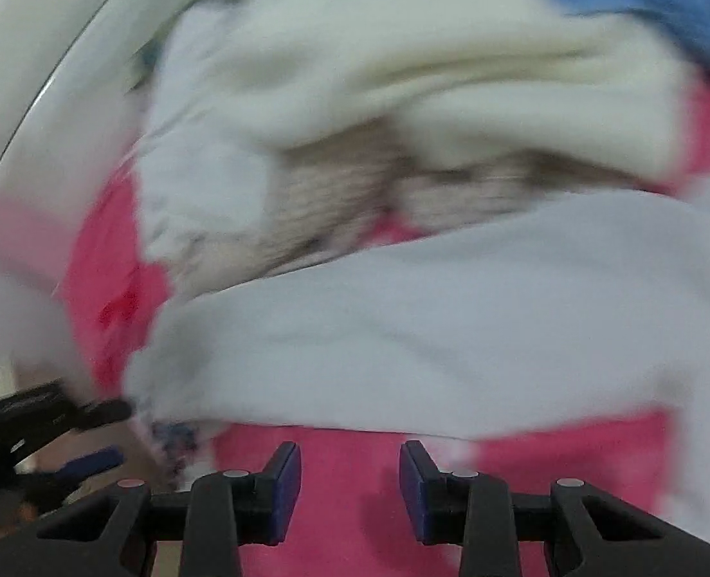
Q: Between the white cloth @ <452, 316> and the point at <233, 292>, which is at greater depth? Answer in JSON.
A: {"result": "point at <233, 292>"}
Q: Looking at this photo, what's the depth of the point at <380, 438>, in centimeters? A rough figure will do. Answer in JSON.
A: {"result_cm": 28}
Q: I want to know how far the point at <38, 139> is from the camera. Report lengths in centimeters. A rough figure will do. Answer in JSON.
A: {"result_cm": 64}
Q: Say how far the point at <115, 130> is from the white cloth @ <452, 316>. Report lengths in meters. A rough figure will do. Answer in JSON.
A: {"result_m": 0.70}
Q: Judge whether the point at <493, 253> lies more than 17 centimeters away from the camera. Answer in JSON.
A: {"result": true}
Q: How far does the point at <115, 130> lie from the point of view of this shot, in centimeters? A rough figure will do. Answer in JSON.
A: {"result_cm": 71}
